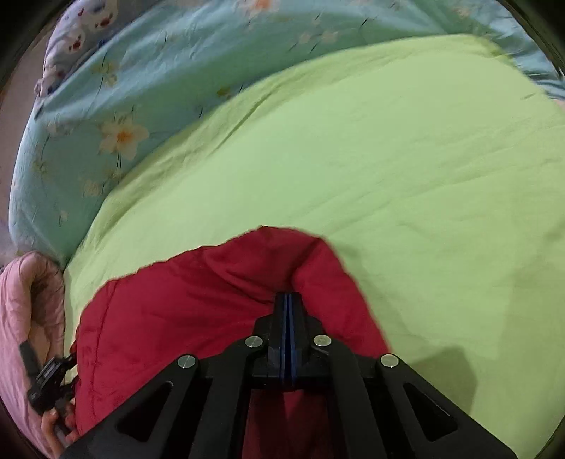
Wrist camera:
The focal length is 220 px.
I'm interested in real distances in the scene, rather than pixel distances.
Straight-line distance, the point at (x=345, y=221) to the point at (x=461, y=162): 11.3 cm.
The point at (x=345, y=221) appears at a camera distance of 15.4 cm.
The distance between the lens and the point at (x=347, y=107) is 20.6 cm.
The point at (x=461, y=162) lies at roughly 12.2 cm from the camera.
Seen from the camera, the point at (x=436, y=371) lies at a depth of 8.3 cm.
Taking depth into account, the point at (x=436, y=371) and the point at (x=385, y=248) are 8.6 cm apart.
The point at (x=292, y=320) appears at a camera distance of 8.7 cm.
